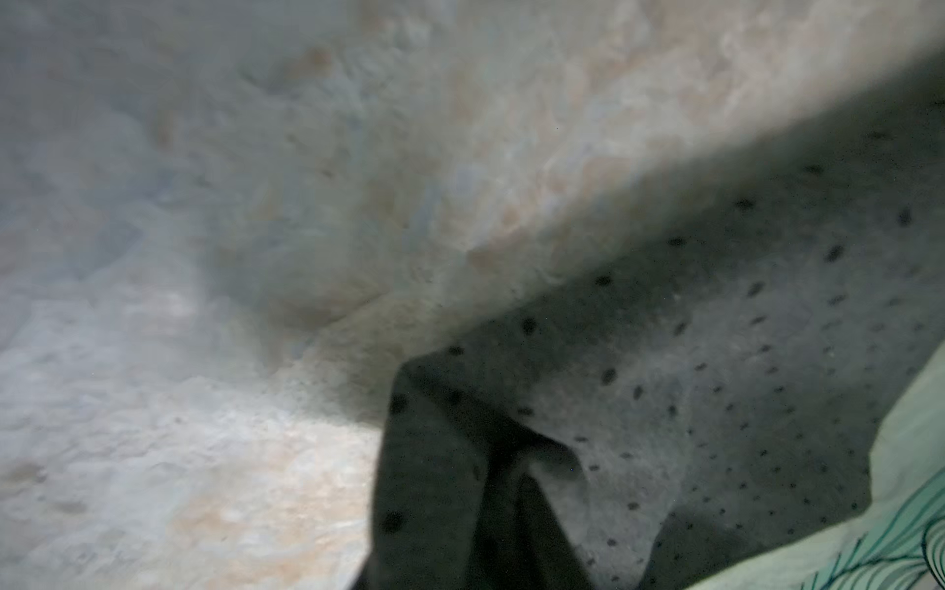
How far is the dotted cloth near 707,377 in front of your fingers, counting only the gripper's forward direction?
around 0.027 meters
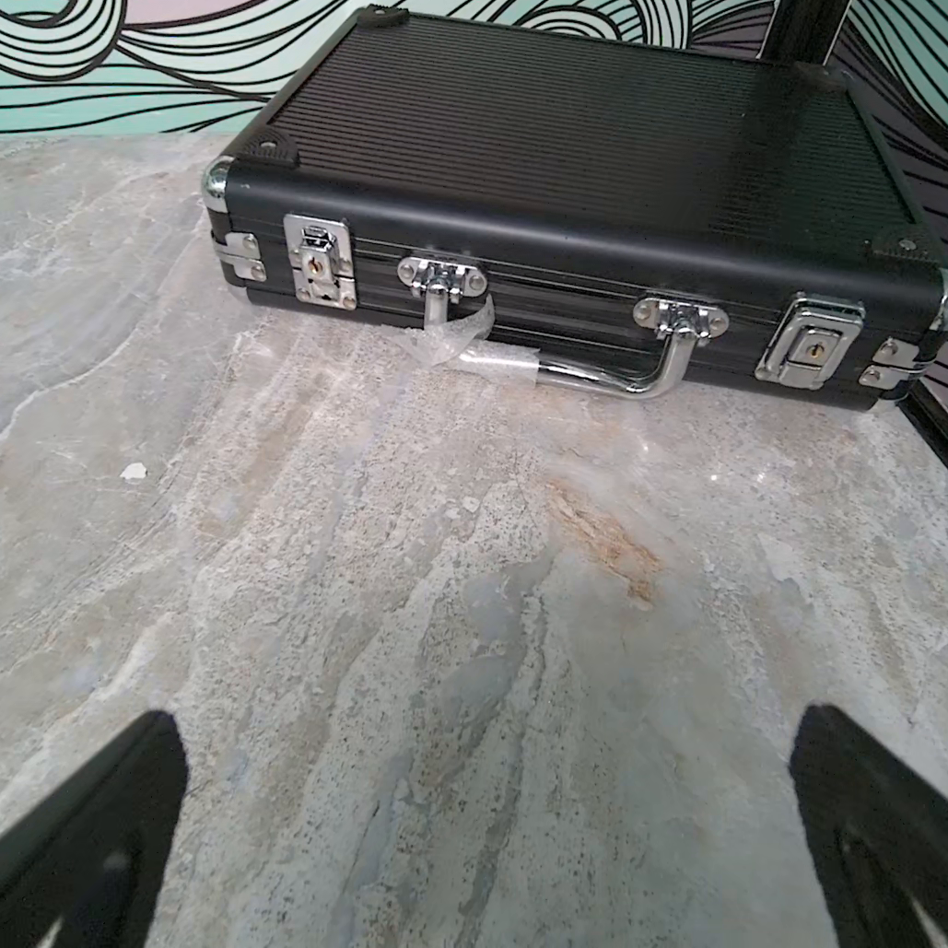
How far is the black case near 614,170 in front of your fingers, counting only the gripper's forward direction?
around 0.220 meters
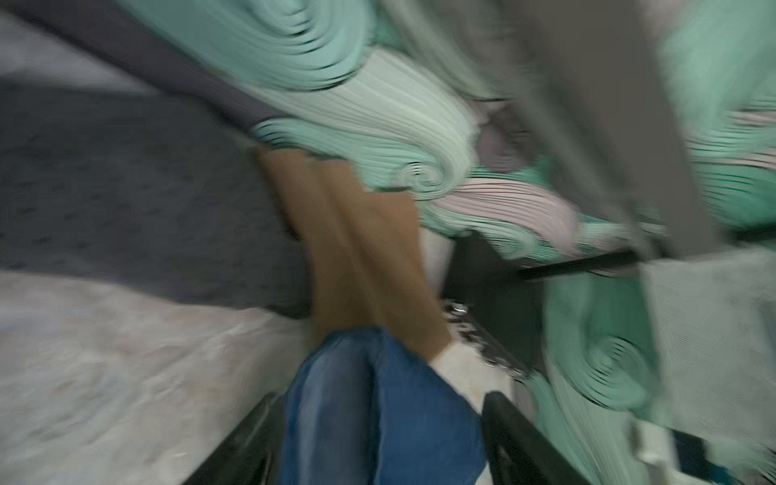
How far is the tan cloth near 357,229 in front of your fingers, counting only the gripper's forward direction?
around 0.345 meters
